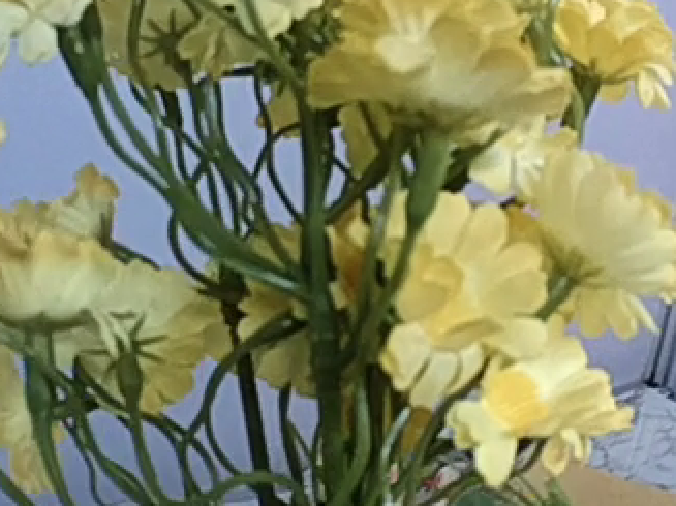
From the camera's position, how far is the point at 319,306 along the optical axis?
0.084m

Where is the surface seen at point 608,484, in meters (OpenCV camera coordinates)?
(0.286, 0.253, 0.685)

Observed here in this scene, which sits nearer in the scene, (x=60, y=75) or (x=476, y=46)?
(x=476, y=46)

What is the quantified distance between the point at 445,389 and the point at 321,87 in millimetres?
38

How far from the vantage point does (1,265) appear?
0.080 metres

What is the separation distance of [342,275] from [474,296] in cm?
1.6

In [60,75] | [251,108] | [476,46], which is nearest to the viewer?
[476,46]

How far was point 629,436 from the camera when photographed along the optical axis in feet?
2.546

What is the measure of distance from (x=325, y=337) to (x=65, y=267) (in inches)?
1.32

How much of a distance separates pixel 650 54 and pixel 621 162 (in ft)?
2.543

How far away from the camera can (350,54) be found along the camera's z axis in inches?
2.93

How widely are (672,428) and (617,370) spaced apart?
0.431 ft

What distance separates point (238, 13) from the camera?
0.081 meters

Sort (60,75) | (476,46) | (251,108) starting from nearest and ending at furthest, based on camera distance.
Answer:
(476,46), (60,75), (251,108)

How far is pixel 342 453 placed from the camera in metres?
0.089

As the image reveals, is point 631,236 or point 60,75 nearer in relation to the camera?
point 631,236

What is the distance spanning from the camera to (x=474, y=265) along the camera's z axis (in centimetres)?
8.0

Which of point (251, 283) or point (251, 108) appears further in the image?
point (251, 108)

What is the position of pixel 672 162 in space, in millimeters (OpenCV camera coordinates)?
(444, -113, 847)

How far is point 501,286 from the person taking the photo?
0.261 ft

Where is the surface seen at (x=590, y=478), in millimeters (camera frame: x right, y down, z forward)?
(268, 247, 695)

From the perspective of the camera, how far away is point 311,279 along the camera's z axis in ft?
0.274
